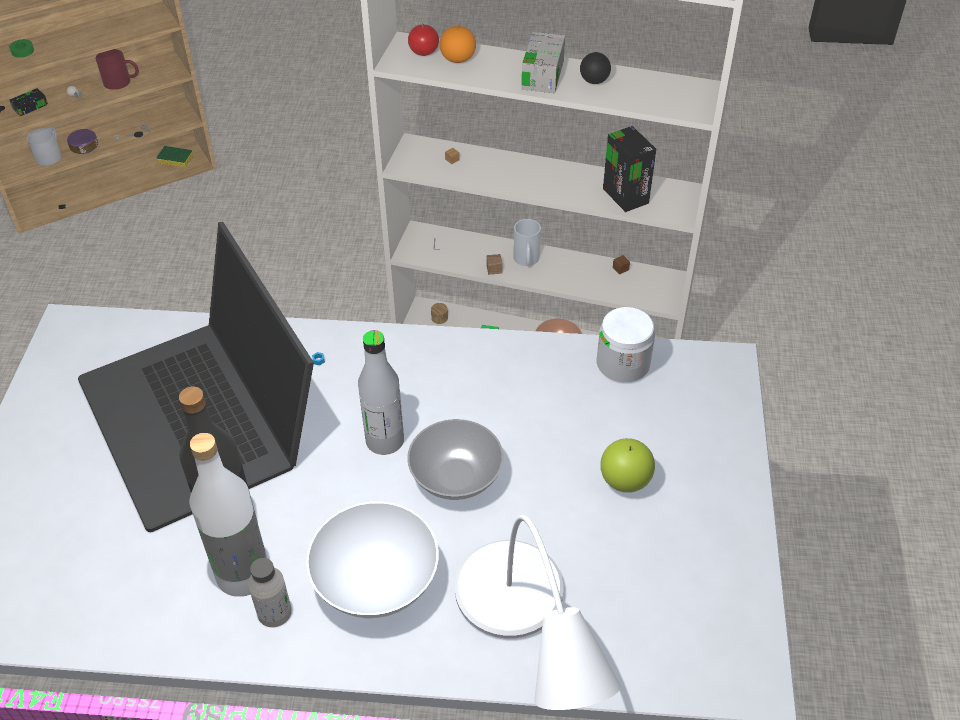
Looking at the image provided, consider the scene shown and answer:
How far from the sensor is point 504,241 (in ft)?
9.667

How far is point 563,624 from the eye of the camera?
1212mm

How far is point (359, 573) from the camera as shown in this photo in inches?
62.48

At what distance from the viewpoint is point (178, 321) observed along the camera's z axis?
1.923 meters

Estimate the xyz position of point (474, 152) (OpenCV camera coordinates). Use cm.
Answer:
(-1.3, -50.4, 273.9)

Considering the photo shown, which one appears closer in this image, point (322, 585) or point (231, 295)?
point (322, 585)

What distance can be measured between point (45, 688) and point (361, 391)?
1.298 m

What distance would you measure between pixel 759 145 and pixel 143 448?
2569mm

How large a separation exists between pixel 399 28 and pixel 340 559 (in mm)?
2987

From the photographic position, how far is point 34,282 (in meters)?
3.284

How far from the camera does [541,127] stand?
148.16 inches

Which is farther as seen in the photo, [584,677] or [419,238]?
[419,238]

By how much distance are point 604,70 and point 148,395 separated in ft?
3.926

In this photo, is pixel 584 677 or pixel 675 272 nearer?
pixel 584 677

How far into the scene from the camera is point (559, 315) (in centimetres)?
318.1

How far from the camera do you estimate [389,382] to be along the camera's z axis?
1.625 metres

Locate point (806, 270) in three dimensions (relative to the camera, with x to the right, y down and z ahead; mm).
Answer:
(954, -262, 3297)
